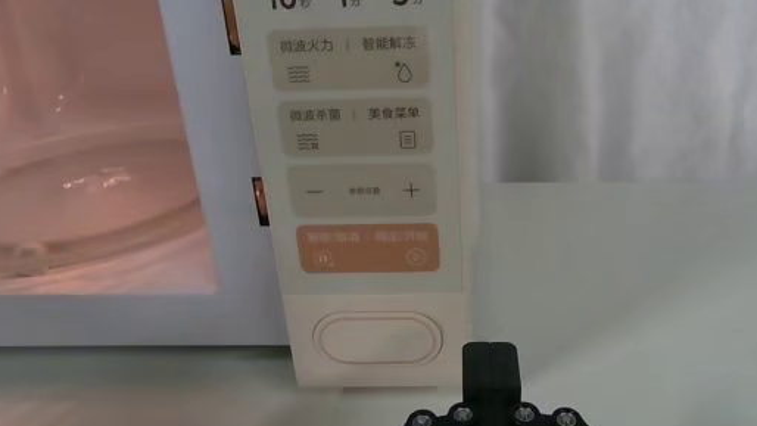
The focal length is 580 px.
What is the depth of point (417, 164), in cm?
22.6
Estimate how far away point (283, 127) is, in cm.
22.1
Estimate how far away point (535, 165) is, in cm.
59.0
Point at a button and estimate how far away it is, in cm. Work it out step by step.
Position in the image: (351, 338)
Edges: (314, 337), (442, 337)
Size in pixels = 442 − 314 = 128 px
Real size ≈ 5.7 cm
Depth = focal length × real size / size in pixels = 580 × 5.7 / 128 = 25.8 cm
